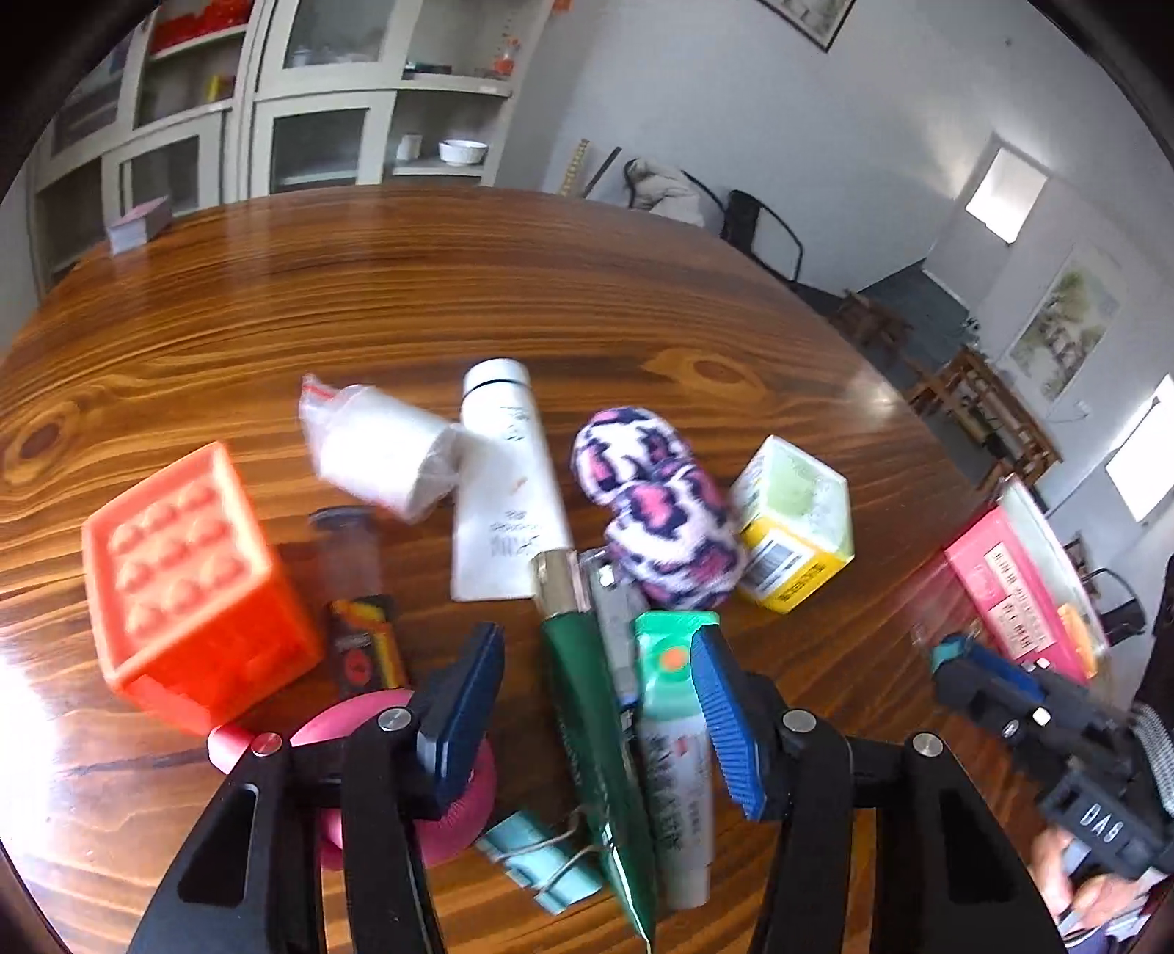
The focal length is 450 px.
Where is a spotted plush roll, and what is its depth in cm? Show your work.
Location: (660, 506)
Opposite edges: (606, 546), (708, 474)
Span in pixels = sqrt((708 - 606)^2 + (546 - 474)^2) = 125 px
Actual span ≈ 4.6 cm
Distance from the camera = focal length * actual span / span in pixels = 450 * 4.6 / 125 = 16.6 cm
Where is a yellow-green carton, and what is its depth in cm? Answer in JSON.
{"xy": [796, 521], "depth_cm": 16.5}
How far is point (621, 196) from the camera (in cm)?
168.6
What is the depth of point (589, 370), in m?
0.27
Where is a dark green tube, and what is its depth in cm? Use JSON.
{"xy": [587, 704], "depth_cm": 12.1}
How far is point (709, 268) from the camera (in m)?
0.51
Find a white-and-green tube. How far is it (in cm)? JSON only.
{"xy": [671, 734], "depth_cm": 12.4}
